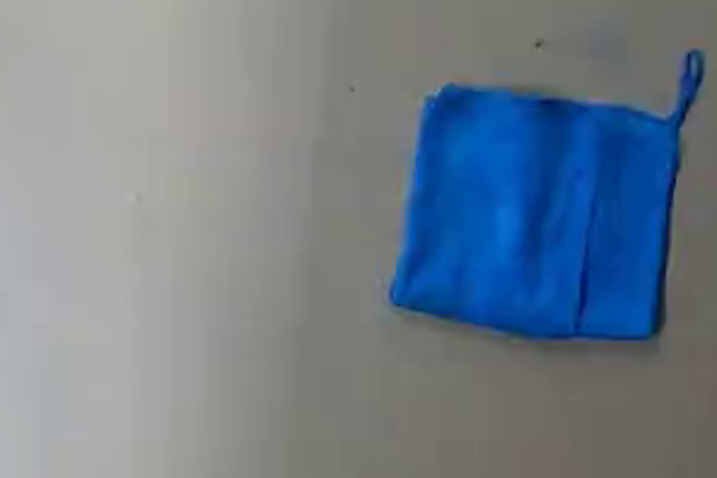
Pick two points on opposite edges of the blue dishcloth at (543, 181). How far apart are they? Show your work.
Actual size ≈ 16.7 cm
Edge pixels: (415, 160), (670, 203)
Size in pixels = √((670 - 415)² + (203 - 160)²) = 259 px
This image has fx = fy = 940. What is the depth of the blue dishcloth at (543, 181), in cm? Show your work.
Distance = focal length × actual size / size in pixels = 940 × 16.7 / 259 = 60.6 cm
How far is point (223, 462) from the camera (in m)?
0.630
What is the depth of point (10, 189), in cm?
61.6
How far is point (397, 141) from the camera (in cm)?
60.7
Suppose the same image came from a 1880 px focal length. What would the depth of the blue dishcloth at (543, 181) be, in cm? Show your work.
Distance = focal length × actual size / size in pixels = 1880 × 16.7 / 259 = 121.2 cm
